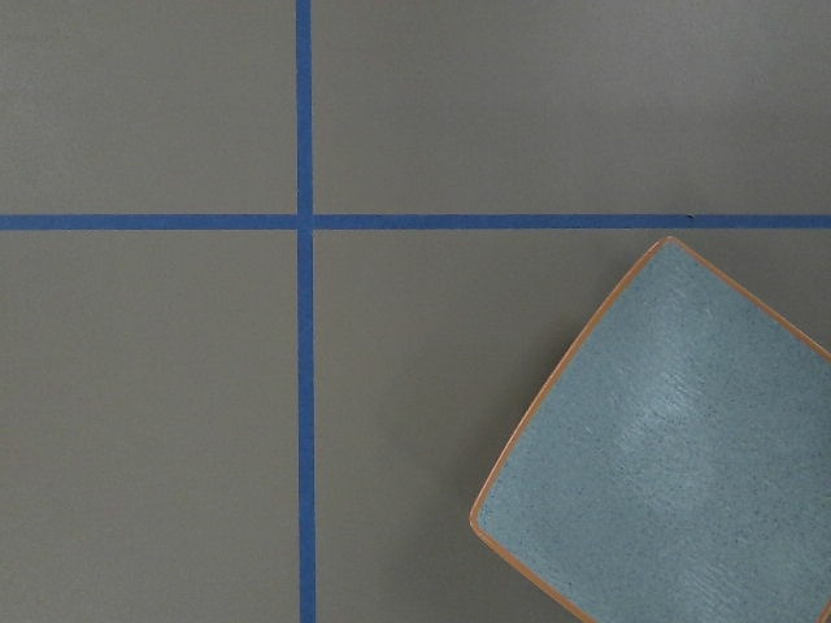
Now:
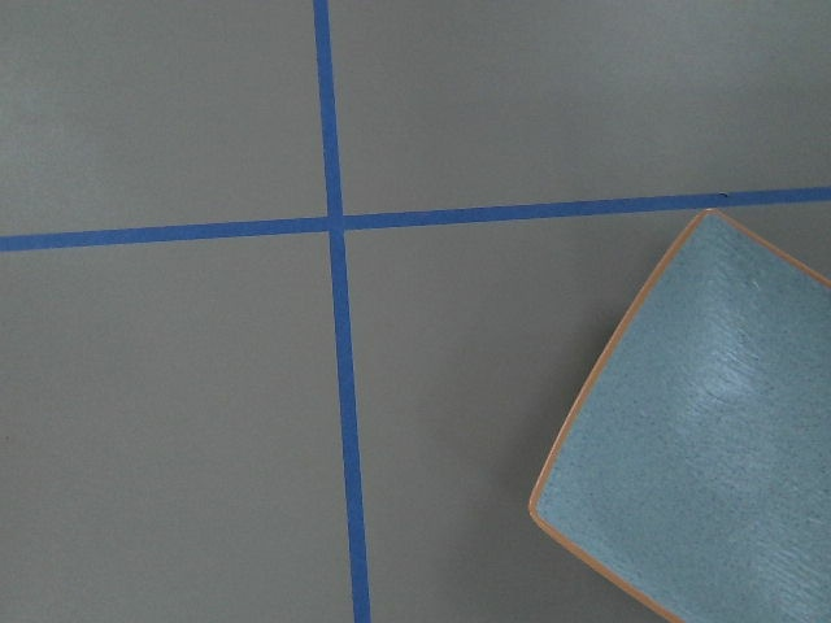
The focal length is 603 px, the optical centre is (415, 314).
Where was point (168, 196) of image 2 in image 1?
[137, 184]
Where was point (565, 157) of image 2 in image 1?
[537, 169]
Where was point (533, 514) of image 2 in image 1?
[473, 524]
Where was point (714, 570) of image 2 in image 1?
[643, 582]
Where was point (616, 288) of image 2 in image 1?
[576, 303]
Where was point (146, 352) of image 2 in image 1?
[108, 339]
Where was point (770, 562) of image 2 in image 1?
[696, 578]
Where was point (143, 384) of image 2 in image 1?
[105, 371]
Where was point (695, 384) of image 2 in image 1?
[641, 405]
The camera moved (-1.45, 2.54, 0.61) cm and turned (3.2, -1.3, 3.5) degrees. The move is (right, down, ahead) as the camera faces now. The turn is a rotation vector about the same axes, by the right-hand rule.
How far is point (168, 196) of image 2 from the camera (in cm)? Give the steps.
Match in image 1: (137, 184)
Lens distortion: small
Without the rotation = (137, 184) rotated by (-3.2, 1.3, -3.5) degrees = (150, 236)
Shift in y = 236 − 196 = 40 px
Pixels from centre = 236 − 314 = -78 px
Depth = (focal length × move down − pixels from centre × move ahead) ÷ shift = (603 × 2.54 − (-78) × 0.61) ÷ 40 = (1531.62 − (-47.58)) ÷ 40 = 1579.2 ÷ 40 = 39.5 cm
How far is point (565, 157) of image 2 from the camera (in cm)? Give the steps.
Match in image 1: (537, 169)
Lens distortion: small
Without the rotation = (537, 169) rotated by (-3.2, 1.3, -3.5) degrees = (542, 196)
Shift in y = 196 − 157 = 39 px
Pixels from centre = 196 − 314 = -118 px
Depth = (focal length × move down − pixels from centre × move ahead) ÷ shift = (603 × 2.54 − (-118) × 0.61) ÷ 39 = (1531.62 − (-71.98)) ÷ 39 = 1603.6 ÷ 39 = 41.1 cm
